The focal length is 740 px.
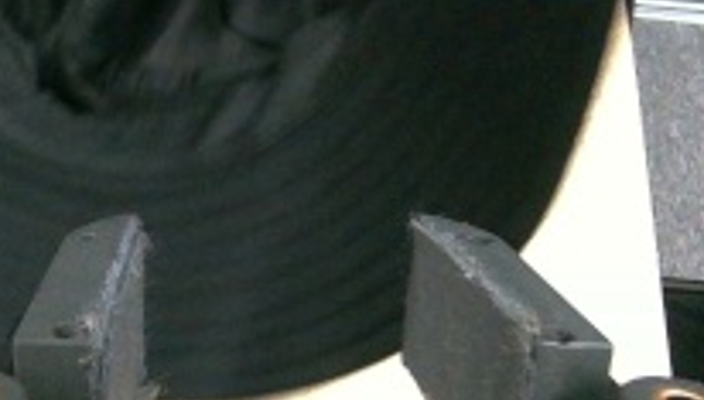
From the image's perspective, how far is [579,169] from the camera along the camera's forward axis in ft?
0.945

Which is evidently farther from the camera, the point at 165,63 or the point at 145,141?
the point at 165,63

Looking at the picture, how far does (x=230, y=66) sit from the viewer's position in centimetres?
29.0

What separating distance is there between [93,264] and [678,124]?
4.109 ft

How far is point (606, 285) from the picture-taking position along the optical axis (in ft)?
0.850

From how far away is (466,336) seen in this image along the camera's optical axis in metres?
0.092

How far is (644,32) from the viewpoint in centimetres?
134.4

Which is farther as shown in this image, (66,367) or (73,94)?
(73,94)

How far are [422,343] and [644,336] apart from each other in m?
0.160

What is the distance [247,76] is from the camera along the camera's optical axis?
0.287m

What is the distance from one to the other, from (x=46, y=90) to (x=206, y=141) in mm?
72

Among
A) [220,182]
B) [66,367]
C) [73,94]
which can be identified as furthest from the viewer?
[73,94]

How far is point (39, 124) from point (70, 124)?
0.012 meters

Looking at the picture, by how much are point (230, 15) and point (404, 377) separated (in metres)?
0.161

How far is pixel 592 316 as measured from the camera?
9.91 inches

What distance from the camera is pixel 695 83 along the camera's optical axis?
1.278 metres

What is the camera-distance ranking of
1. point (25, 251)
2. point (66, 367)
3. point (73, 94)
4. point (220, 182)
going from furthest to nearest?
point (73, 94)
point (220, 182)
point (25, 251)
point (66, 367)

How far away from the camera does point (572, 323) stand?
0.080m

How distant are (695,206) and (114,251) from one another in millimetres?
1154

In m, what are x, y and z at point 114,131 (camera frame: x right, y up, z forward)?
(-0.090, 0.026, 0.272)

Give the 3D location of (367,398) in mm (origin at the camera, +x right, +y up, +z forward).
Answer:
(4, -60, 227)

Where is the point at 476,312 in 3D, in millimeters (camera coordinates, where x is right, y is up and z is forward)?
(14, -13, 90)
